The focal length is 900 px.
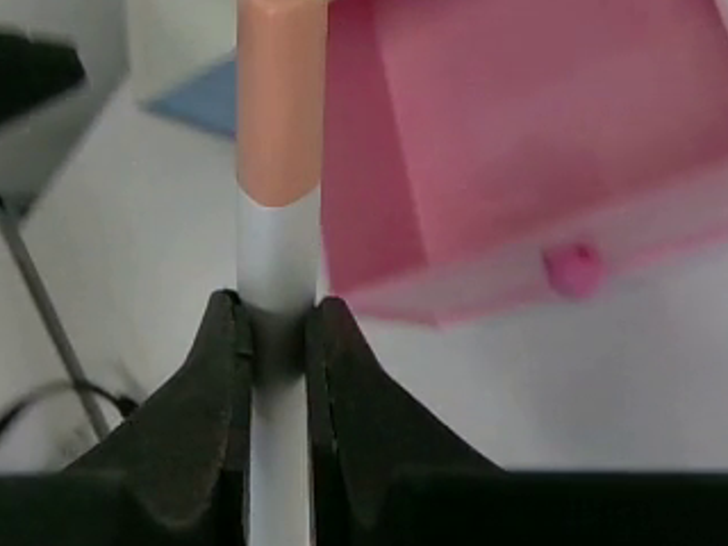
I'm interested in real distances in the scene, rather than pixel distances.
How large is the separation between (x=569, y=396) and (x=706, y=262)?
0.271 feet

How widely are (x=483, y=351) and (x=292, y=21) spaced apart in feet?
1.106

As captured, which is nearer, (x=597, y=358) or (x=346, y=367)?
(x=346, y=367)

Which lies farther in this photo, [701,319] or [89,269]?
[89,269]

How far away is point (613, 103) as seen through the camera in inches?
12.77

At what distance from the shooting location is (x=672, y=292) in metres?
0.391

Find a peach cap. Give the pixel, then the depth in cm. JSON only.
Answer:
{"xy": [280, 114], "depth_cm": 12.2}

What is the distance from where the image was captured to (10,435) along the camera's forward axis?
634 millimetres

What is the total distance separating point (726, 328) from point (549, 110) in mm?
119

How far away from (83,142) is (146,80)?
1.003 feet

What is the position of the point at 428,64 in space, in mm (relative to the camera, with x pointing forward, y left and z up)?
(375, -27, 88)

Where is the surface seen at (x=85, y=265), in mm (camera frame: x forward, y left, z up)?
(624, 198, 6)

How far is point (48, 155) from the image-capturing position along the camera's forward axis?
732 millimetres

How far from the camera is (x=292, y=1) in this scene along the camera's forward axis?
0.114 metres

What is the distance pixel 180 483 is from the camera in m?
0.075

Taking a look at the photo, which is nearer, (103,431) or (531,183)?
(531,183)

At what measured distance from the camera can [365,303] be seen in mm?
305

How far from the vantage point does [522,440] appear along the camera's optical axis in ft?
1.380
